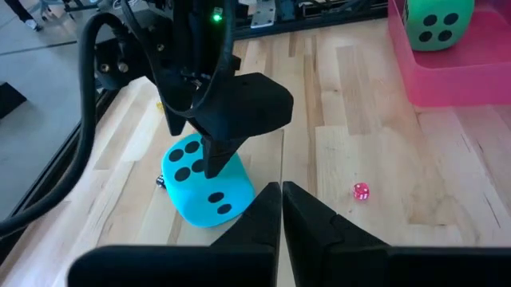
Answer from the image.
**In 3D, how far are the fingertips from the pink tray at (458, 76) in centimeters?**
30.8 cm

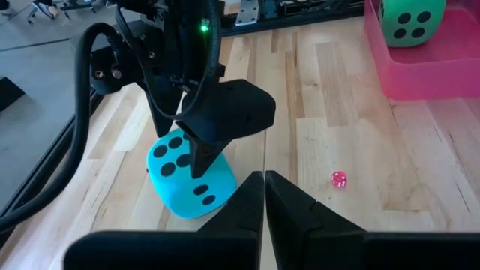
**In 3D, how far are the fingertips from the green die at (409, 17) in centimeters?**
41.7 cm

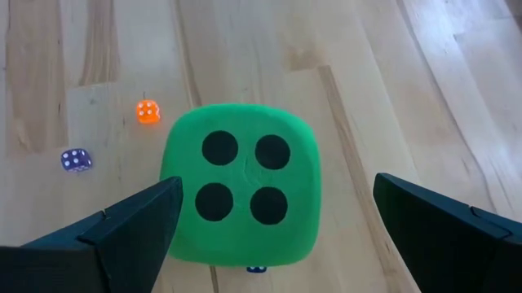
**In 3D, how far are the fingertips from the orange die at (148, 108) in centimeters?**
13.7 cm

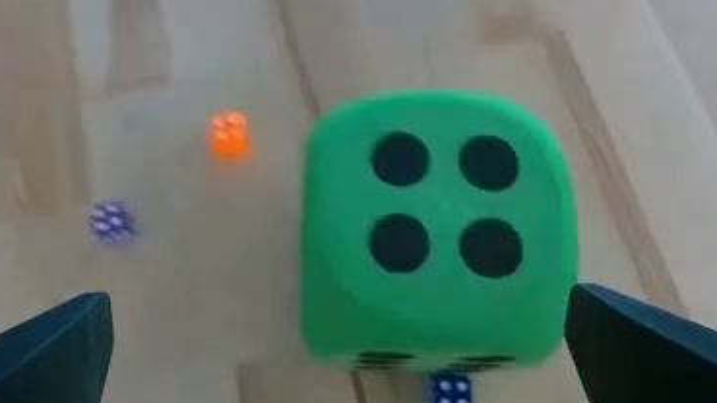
**In 3D, how far are the fingertips from the green die at (438, 194) in centimeters?**
7.9 cm

